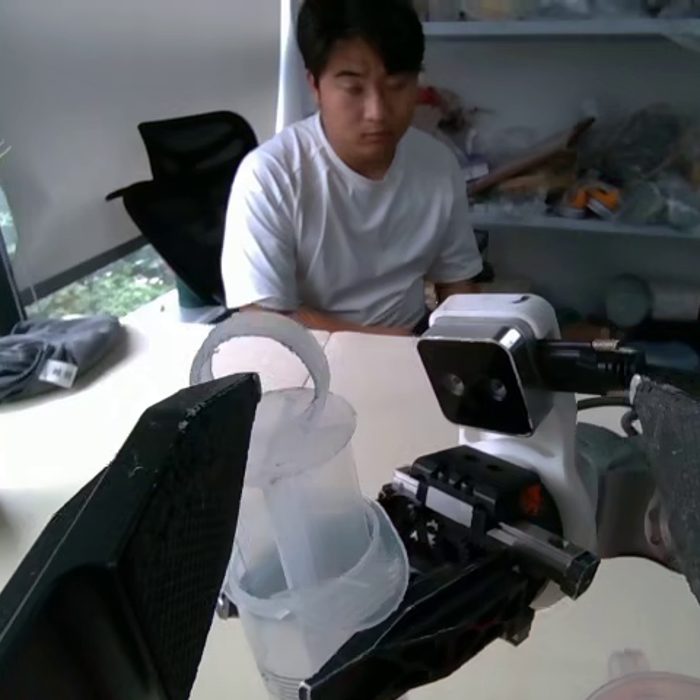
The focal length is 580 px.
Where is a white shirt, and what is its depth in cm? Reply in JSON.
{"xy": [327, 239], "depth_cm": 99.3}
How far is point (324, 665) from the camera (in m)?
0.133
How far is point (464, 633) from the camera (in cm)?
15.3
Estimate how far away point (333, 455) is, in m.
0.132
